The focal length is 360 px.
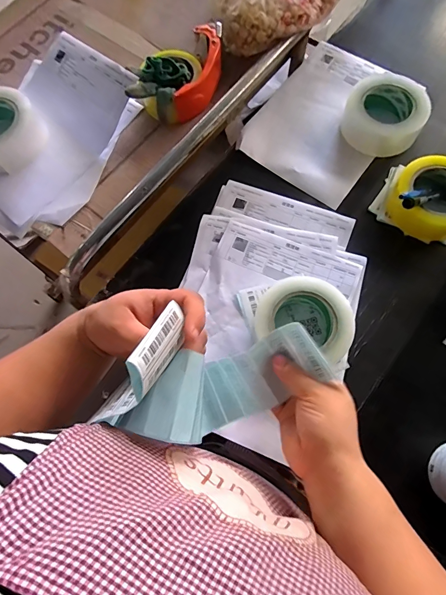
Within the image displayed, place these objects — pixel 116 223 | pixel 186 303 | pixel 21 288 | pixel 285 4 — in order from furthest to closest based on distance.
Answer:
1. pixel 21 288
2. pixel 285 4
3. pixel 116 223
4. pixel 186 303

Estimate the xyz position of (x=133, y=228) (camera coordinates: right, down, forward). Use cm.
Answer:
(-14.6, -11.3, 58.0)

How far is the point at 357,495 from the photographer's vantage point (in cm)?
28.4

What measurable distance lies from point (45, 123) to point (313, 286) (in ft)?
1.611

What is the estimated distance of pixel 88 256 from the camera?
0.483 m

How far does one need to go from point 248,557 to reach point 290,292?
12.30 inches

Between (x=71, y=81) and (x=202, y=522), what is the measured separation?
646 millimetres

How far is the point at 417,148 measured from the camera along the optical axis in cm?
60.3

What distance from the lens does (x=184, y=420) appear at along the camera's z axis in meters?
0.284

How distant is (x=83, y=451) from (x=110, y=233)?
1.037 feet

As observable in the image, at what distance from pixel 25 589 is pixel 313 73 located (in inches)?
30.09

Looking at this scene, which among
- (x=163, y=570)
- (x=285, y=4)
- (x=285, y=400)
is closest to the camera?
(x=163, y=570)

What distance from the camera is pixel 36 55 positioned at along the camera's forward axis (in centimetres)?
62.6

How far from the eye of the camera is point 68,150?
56.1 cm

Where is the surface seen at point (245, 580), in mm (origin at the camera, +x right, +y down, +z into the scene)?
(13, 161, 205)

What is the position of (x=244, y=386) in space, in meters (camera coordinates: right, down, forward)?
(0.023, 0.095, 0.385)

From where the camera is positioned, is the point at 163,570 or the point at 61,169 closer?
the point at 163,570

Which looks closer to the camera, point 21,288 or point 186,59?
point 186,59

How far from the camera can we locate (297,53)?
25.17 inches

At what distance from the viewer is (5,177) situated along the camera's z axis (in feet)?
1.845

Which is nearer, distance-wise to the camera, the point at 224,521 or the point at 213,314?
the point at 224,521

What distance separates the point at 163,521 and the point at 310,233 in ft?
1.436

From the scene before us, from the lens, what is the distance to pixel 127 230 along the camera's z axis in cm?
57.3
